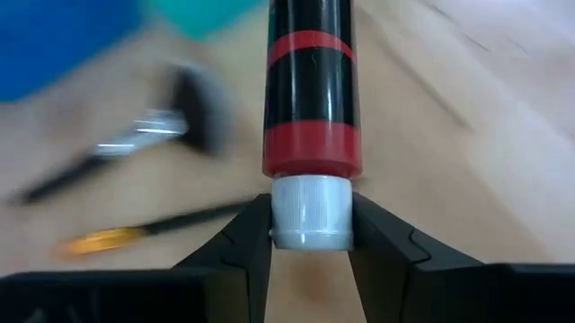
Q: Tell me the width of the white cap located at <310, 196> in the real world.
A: around 2.5cm
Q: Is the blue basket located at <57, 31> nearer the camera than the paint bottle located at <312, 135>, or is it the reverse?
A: the paint bottle
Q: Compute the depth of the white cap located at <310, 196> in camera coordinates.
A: around 8.9cm
